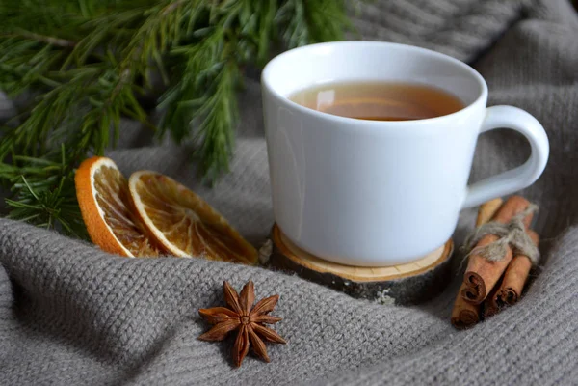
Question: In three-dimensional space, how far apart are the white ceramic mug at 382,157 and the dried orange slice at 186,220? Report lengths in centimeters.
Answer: 10.0 centimeters

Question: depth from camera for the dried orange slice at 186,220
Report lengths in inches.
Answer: 15.7 inches

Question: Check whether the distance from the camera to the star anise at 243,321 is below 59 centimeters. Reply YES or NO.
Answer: YES

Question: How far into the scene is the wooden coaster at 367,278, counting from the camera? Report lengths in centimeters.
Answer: 36.7 centimeters

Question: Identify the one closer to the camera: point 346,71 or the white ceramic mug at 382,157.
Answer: the white ceramic mug at 382,157

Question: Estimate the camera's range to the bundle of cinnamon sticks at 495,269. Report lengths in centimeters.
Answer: 36.5 centimeters

